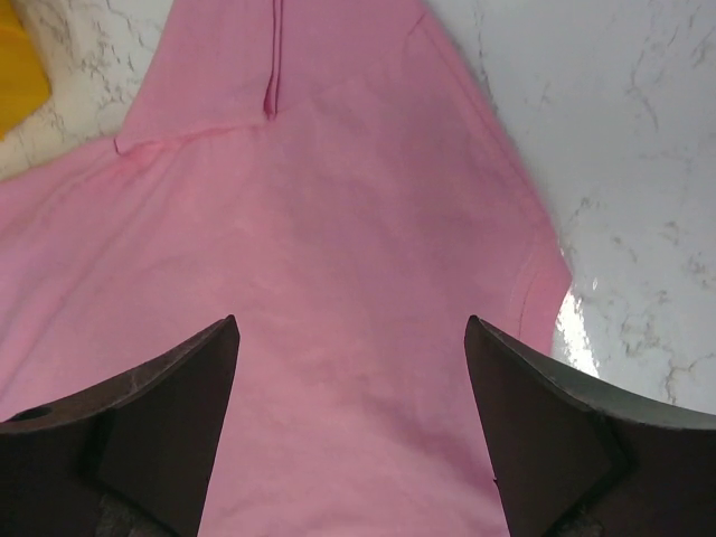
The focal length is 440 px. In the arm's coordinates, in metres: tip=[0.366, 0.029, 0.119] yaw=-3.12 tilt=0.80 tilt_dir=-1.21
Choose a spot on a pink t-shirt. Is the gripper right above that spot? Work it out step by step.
Pink t-shirt: at (311, 178)
Going straight down, the gripper lands at: (412, 283)
Error right in the picture ≈ -0.060 m
Error up in the picture ≈ 0.060 m
Picture right, in the arm's axes = (cos(yaw), sin(yaw)) = (cos(-3.12), sin(-3.12)) = (-1.000, -0.022)
Picture up, in the arm's axes = (-sin(yaw), cos(yaw)) = (0.022, -1.000)
Move = error right × picture right + error up × picture up = -0.060 × (-1.000, -0.022) + 0.060 × (0.022, -1.000) = (0.061, -0.059) m
Target = tip + move = (0.366, 0.029) + (0.061, -0.059) = (0.427, -0.030) m
Distance to move = √(0.061² + (-0.059)²) = 0.085 m
Lined up (within 0.02 m)? 0.085 ≥ 0.02, so no
